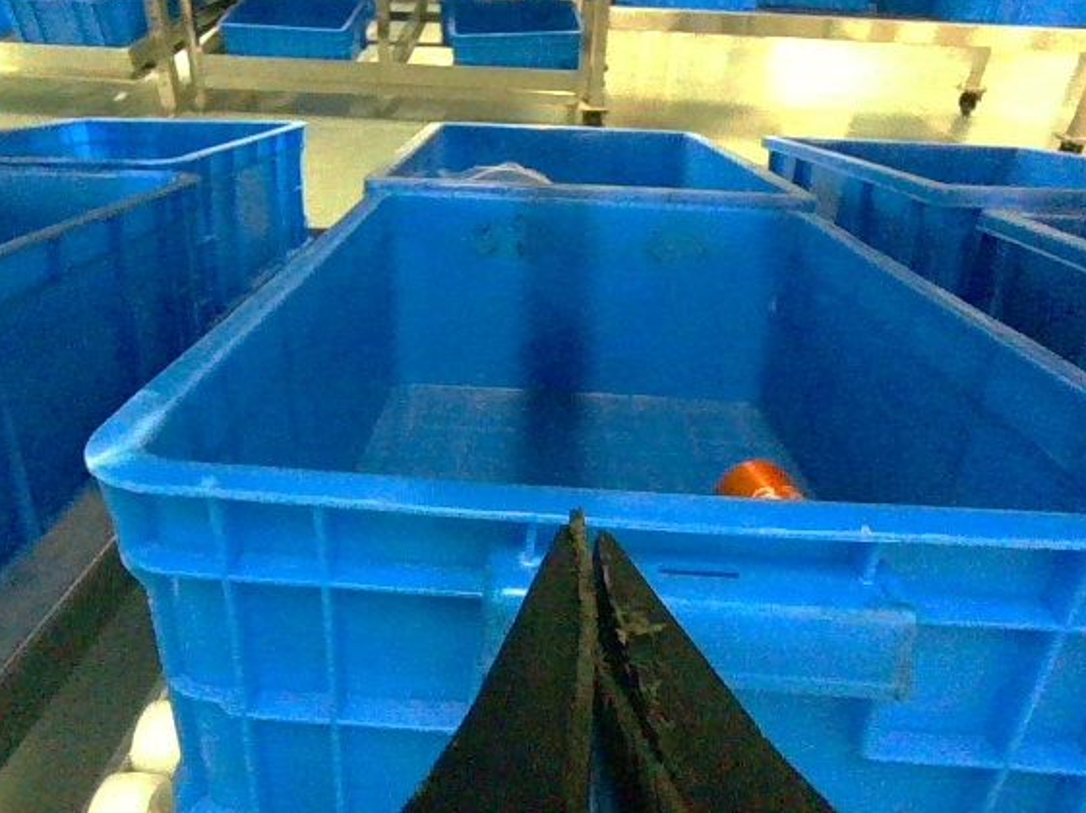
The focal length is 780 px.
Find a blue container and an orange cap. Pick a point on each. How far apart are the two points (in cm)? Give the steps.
Blue container: at (934, 440), depth ≈ 34.9 cm
Orange cap: at (754, 479), depth ≈ 40.4 cm
Difference across the image ≈ 6.8 cm
Depth difference = 40.4 − 34.9 = 5.5 cm
Distance = √(difference across the image² + depth difference²) = √(6.8² + 5.5²) = 8.7 cm
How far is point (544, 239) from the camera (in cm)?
57.7
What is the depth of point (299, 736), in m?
0.222
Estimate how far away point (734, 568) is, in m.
0.187
